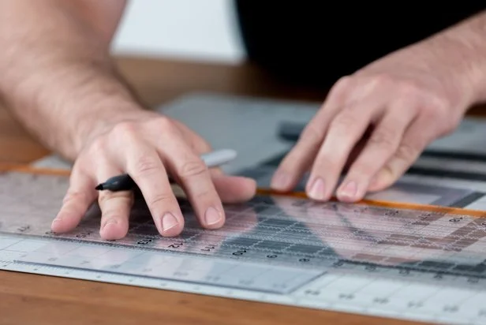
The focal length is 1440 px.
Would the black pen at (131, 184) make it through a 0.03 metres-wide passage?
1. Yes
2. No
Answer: 1
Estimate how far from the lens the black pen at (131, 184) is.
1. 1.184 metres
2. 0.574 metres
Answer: 1
